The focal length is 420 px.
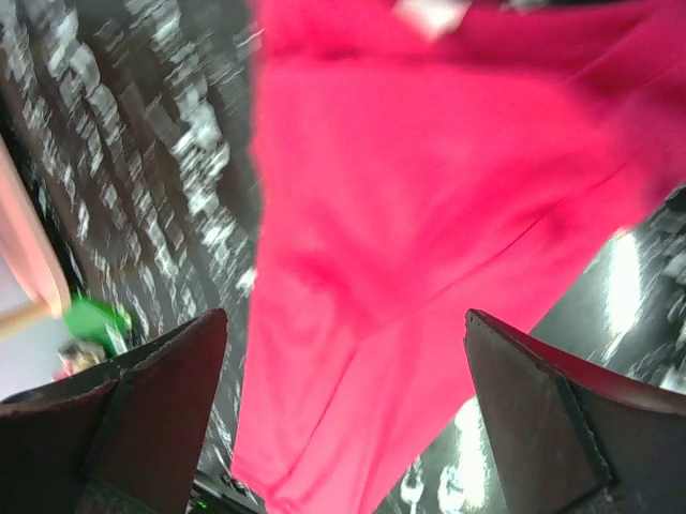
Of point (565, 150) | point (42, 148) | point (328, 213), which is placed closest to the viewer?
point (565, 150)

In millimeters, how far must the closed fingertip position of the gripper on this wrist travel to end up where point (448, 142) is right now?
117

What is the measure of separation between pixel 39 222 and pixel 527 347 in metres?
0.67

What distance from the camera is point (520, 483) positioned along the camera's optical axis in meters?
0.10

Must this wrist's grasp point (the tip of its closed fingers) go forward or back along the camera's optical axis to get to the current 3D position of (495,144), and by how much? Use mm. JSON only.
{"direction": "forward", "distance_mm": 50}

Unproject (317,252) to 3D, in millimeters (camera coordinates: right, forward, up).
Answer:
(-22, 311, 7)

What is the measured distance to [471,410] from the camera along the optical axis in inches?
11.89

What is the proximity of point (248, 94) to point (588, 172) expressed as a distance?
0.22m

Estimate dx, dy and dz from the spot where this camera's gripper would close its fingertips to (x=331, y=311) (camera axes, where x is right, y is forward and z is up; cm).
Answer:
(-1.0, 17.8, -1.9)

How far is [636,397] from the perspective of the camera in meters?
0.07

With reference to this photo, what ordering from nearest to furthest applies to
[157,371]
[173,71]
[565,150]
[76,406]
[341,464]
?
[76,406] → [157,371] → [565,150] → [173,71] → [341,464]

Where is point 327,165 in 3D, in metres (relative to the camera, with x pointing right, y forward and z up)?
(-0.013, 0.265, 0.061)

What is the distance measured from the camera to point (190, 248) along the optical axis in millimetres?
416

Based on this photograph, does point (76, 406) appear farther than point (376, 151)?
No

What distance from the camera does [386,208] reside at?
10.01 inches

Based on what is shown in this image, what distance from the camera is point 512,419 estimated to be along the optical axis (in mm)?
105

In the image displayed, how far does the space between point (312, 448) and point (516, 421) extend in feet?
1.19

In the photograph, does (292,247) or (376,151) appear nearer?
(376,151)

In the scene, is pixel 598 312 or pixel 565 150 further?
pixel 598 312

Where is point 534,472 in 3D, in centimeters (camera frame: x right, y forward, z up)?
(4.2, 9.4, -4.8)

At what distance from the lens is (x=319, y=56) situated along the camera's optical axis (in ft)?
0.78

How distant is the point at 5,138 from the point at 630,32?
2.266 ft

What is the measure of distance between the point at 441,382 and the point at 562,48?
212 mm

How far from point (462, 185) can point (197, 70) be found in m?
0.22

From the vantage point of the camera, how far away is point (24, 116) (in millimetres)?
496

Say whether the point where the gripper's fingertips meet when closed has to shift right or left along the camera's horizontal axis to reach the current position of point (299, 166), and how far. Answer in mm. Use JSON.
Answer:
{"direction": "left", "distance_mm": 30}

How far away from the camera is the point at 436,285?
26.1cm
